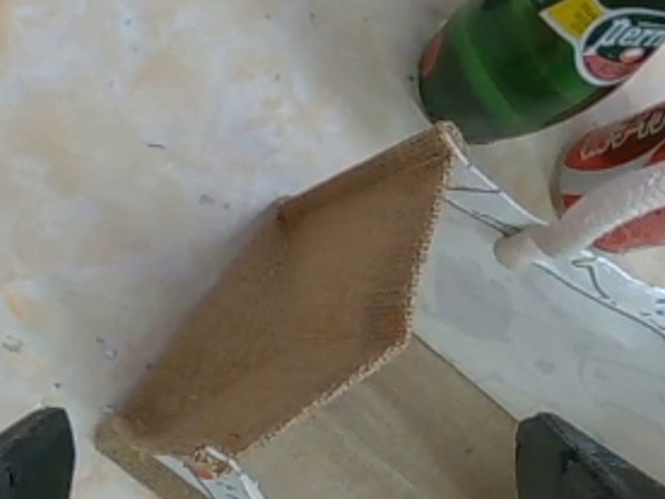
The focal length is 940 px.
Prompt: dist the point at (49, 100) to the bag at pixel (314, 316) in cm? Digits only.
Response: 16.3

Prompt: Guess how far the point at (49, 100) is from the lens. Use cm. Digits only.
Response: 39.7

Prompt: How far away does the bag at pixel (314, 316) sit from the point where this was shot in cm? Digits only.
Response: 31.6

Prompt: Need depth of the point at (136, 6) from the camera. Use cm. Digits only.
Response: 41.8

Prompt: How far does the point at (136, 6) sit from the point at (362, 324) in cm? Digits only.
Response: 20.7

Prompt: The point at (362, 324) or the point at (475, 391): which one is nearer the camera?
Response: point at (362, 324)

